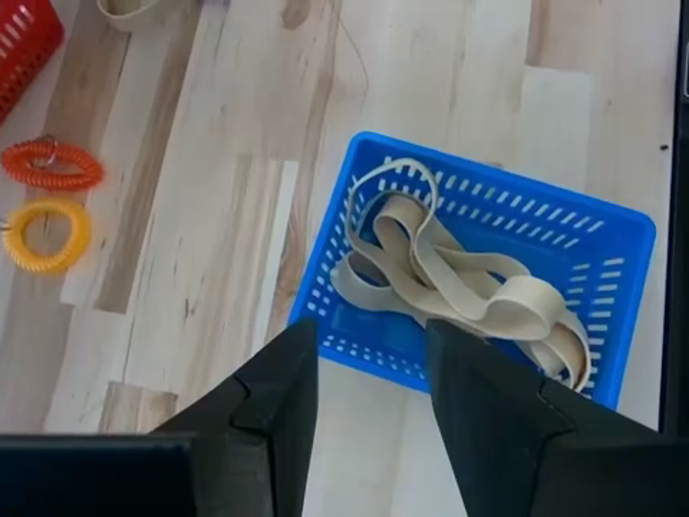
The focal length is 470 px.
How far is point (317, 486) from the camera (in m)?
0.262
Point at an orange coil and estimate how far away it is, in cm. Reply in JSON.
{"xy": [46, 151], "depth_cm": 29.7}
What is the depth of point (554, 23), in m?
0.304
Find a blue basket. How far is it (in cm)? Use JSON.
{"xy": [583, 241], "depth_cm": 25.5}
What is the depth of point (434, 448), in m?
0.262
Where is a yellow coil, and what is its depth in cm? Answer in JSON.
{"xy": [33, 263], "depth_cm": 28.6}
